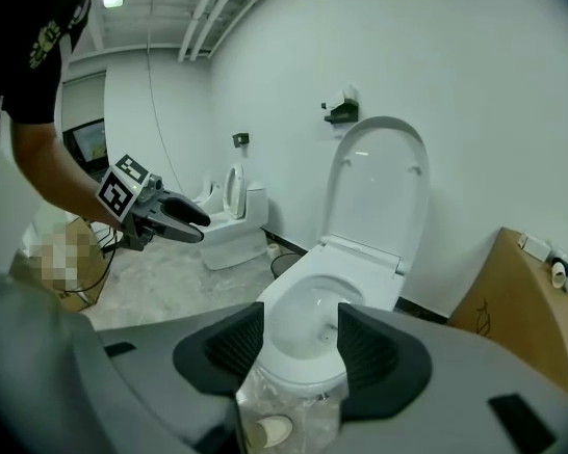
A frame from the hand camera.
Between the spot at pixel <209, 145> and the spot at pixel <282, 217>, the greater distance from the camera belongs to the spot at pixel <209, 145>.
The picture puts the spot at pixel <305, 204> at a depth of 117 centimeters.
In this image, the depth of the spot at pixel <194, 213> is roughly 31 centimeters.
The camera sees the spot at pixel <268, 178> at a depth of 142 centimeters.
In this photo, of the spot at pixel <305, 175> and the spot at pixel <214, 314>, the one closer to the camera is the spot at pixel <214, 314>.
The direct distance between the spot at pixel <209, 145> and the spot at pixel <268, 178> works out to 156 centimeters.
